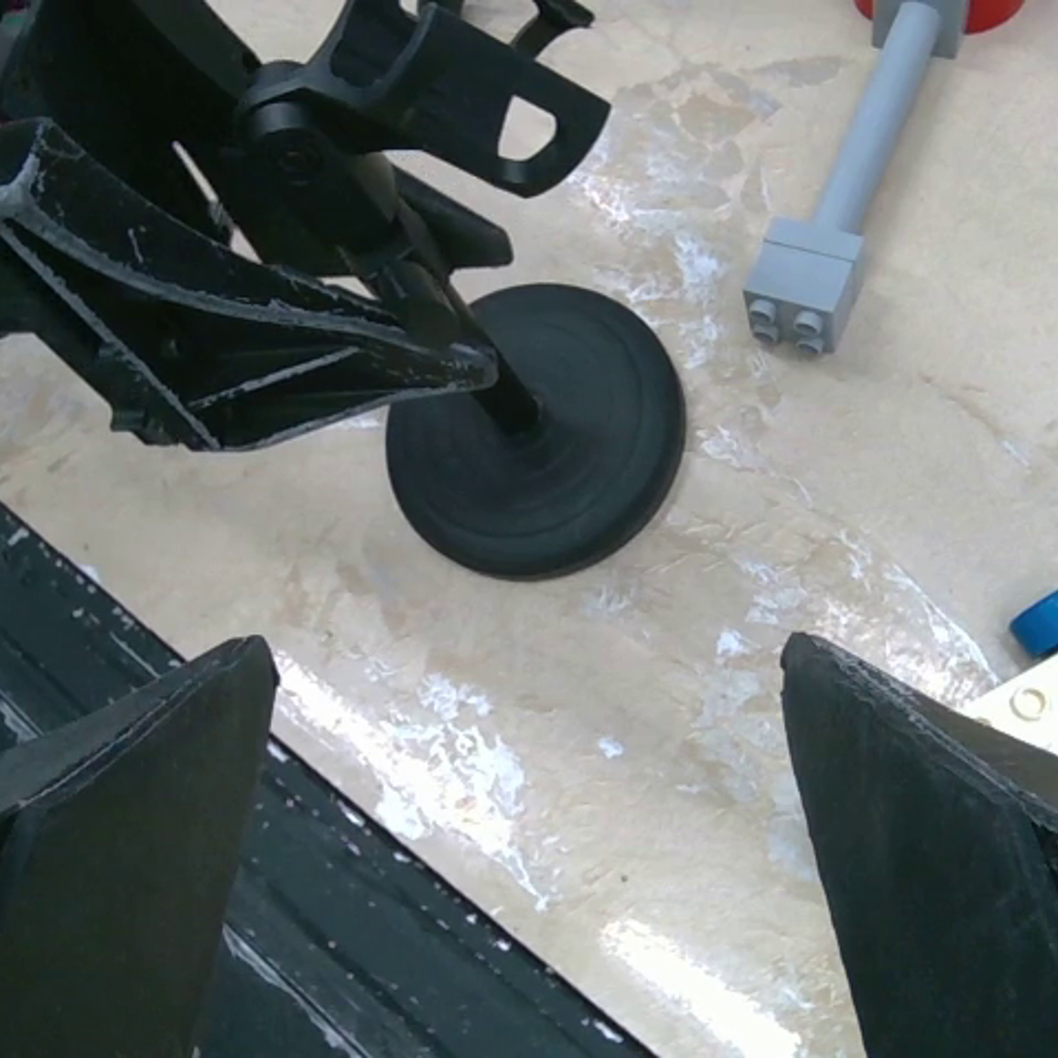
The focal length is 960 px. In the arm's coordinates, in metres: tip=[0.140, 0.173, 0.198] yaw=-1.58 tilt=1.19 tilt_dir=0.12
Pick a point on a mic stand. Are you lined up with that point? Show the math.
Mic stand: pixel (534, 441)
Spot straight below the gripper: (703, 807)
Offset right in the picture: about -0.049 m
Offset up in the picture: about 0.130 m
Picture right, in the arm's axes = (cos(yaw), sin(yaw)) = (cos(-1.58), sin(-1.58)) = (-0.009, -1.000)
Picture up, in the arm's axes = (-sin(yaw), cos(yaw)) = (1.000, -0.009)
Move = offset right * picture right + offset up * picture up = -0.049 * (-0.009, -1.000) + 0.130 * (1.000, -0.009) = (0.130, 0.048) m
Target = tip + move = (0.140, 0.173) + (0.130, 0.048) = (0.270, 0.221) m
Distance to move = sqrt(0.130^2 + 0.048^2) = 0.139 m
Lined up (within 0.02 m)? 0.139 >= 0.02, so no
